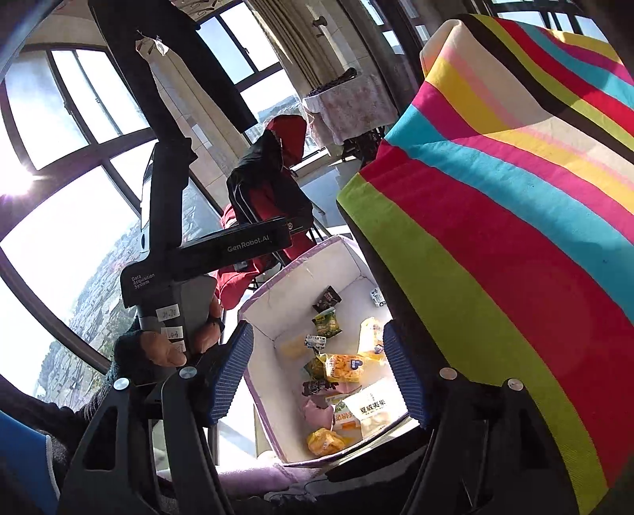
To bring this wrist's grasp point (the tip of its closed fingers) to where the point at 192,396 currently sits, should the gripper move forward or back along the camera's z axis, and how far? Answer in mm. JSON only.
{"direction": "back", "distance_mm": 62}

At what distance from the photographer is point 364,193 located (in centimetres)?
26.0

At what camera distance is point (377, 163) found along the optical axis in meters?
0.282

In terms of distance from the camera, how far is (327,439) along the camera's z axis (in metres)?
0.260

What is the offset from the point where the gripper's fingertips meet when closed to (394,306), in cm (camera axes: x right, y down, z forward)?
(5.1, -0.7, 3.1)

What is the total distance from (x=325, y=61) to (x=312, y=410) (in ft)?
8.389

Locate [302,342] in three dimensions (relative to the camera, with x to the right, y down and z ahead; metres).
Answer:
(-0.031, 0.151, 0.456)

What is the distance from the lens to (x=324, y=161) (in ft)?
8.052

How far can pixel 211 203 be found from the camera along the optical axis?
1.769 metres

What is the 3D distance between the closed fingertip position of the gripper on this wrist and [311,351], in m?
0.324

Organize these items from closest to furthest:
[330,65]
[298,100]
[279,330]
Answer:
[279,330] → [330,65] → [298,100]

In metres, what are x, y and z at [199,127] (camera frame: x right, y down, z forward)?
(-1.130, -1.292, 1.843)

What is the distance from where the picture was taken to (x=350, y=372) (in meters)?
0.334

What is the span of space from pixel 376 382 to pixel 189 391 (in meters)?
0.326

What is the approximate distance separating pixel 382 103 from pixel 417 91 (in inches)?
10.80

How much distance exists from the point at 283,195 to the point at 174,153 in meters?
0.632

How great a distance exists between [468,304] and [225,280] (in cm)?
92.5

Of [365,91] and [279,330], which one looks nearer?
[279,330]

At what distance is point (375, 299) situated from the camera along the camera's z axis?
436mm

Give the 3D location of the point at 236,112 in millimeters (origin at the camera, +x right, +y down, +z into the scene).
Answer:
(-269, -494, 654)

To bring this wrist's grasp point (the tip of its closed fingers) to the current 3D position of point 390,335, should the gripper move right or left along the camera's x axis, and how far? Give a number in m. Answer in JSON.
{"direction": "right", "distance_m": 0.031}

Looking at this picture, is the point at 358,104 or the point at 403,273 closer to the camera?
the point at 403,273

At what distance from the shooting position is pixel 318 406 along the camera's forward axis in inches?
13.42

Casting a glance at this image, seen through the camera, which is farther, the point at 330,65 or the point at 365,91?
the point at 330,65

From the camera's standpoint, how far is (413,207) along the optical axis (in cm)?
20.5

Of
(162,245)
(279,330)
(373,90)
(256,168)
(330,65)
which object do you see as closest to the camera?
(162,245)

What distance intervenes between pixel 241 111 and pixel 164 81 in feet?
4.672
